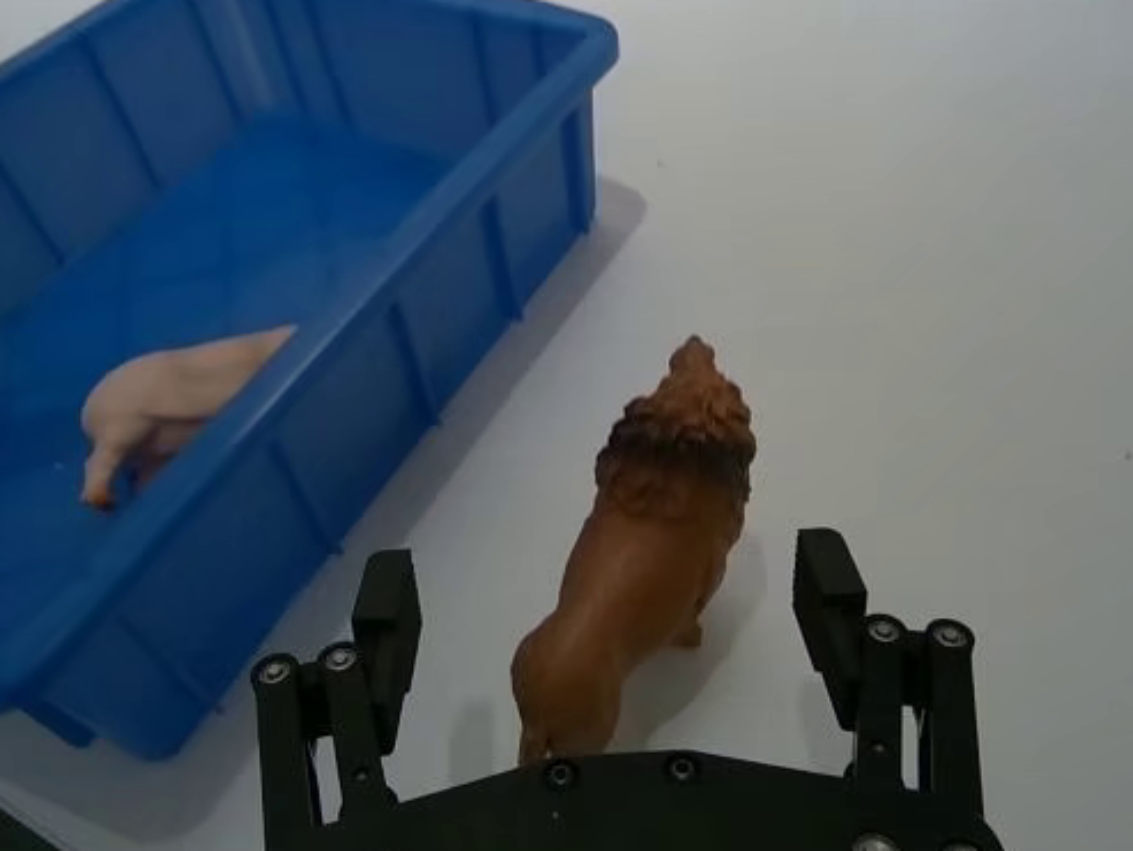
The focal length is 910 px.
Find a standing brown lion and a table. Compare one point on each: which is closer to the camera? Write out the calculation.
Standing brown lion: pixel (656, 497), depth: about 18.4 cm
Table: pixel (1044, 242), depth: about 30.8 cm
Comparison: 18.4 < 30.8
Answer: standing brown lion
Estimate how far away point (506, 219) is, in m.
0.265
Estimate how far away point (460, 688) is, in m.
0.219
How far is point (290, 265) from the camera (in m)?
0.319
